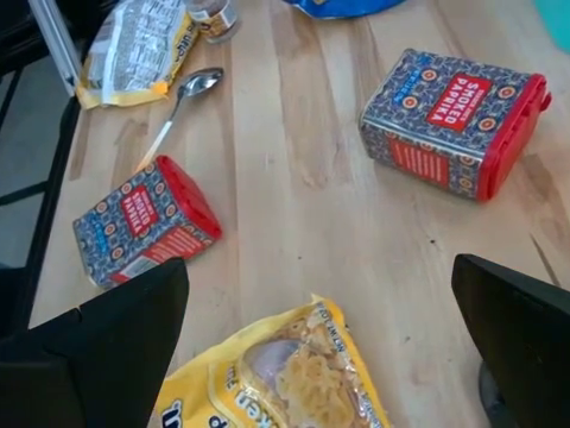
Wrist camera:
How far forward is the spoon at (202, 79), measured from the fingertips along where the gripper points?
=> 28.0 centimeters
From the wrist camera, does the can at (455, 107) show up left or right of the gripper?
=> right
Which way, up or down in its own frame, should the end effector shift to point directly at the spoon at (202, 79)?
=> up
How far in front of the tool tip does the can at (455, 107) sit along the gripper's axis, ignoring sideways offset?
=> 12.1 centimeters
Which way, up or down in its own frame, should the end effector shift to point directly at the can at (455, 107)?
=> up
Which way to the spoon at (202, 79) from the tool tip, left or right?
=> left
